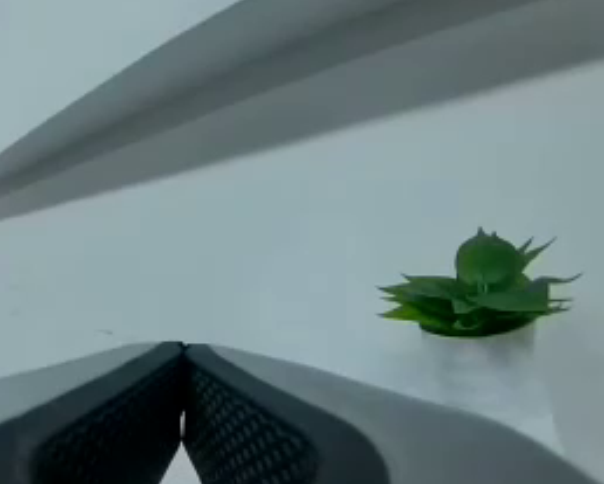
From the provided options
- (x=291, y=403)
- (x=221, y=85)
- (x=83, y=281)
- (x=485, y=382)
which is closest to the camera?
(x=291, y=403)

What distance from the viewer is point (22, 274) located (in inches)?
39.00

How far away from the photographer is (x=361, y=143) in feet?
1.621

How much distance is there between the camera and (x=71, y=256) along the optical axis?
0.826m

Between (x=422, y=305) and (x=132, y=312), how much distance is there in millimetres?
627

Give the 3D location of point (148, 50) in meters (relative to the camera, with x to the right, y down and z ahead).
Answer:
(-0.217, -0.285, 0.439)

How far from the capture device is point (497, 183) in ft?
1.412

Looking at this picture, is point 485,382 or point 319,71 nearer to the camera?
point 485,382

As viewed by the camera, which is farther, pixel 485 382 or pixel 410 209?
pixel 410 209

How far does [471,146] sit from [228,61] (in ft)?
1.279

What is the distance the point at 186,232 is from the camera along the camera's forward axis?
641 millimetres

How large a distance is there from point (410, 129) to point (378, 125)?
45 millimetres

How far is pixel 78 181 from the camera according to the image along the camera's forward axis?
79.4cm

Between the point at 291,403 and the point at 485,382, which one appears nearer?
the point at 291,403

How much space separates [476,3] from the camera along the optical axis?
0.407 m

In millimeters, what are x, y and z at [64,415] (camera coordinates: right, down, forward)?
(-48, 40, 63)

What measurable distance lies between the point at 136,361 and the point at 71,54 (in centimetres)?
72.6

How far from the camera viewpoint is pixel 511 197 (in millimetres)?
425

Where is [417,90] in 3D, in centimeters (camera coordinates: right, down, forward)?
(16.2, -19.5, 45.5)

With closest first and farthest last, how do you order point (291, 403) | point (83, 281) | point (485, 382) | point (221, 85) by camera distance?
point (291, 403) → point (485, 382) → point (221, 85) → point (83, 281)

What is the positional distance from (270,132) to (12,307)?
1207mm

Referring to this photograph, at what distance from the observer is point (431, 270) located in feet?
1.548

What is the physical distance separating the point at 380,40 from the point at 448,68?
10.3 centimetres
